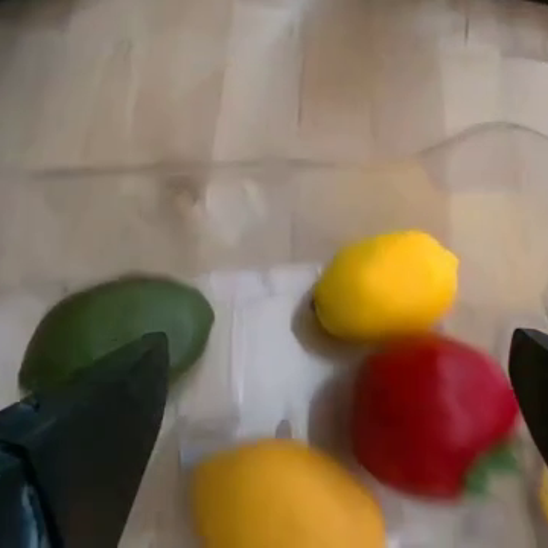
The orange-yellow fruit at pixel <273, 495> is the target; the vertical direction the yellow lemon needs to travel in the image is down.
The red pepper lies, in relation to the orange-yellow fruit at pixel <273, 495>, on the right side of it in the image.
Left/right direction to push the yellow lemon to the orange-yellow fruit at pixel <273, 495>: left.
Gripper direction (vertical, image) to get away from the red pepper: up.
